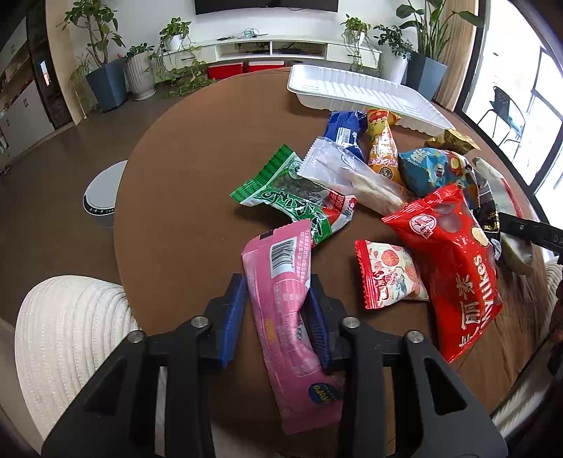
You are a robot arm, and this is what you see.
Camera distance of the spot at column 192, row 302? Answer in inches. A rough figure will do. 5 in.
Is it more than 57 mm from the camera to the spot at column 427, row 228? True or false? True.
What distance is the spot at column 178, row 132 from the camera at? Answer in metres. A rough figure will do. 0.23 m.
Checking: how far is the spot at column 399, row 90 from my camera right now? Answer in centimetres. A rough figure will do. 32 cm.
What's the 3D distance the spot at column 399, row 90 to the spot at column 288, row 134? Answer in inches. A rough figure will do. 12 in.
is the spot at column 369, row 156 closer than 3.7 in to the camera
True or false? False.
